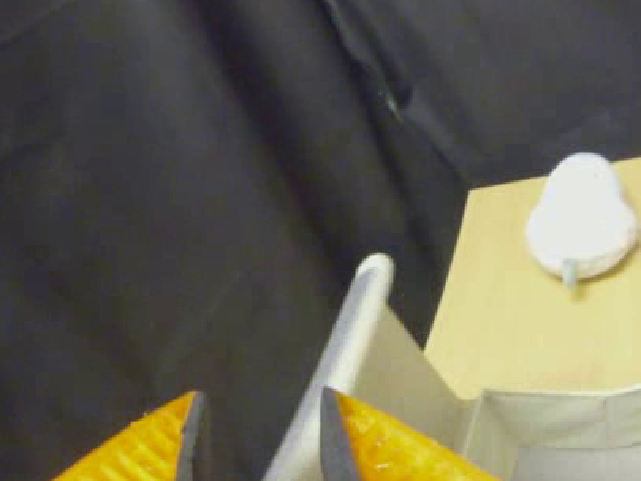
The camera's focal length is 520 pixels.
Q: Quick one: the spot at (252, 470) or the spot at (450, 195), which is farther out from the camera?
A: The spot at (450, 195)
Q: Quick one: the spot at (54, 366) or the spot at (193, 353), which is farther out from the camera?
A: The spot at (193, 353)
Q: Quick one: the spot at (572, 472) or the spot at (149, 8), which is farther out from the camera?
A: The spot at (149, 8)
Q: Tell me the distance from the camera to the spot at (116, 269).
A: 47.4 cm
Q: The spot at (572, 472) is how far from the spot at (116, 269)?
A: 51.2 cm
